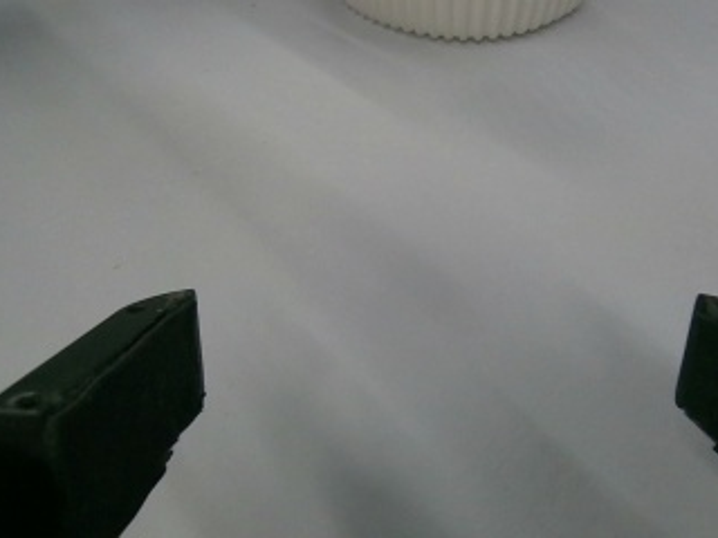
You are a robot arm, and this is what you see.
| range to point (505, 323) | 14.0 centimeters |
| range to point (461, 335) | 14.0 centimeters |
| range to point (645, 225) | 15.5 centimeters |
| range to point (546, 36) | 22.7 centimeters |
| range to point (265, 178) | 19.0 centimeters |
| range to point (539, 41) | 22.5 centimeters |
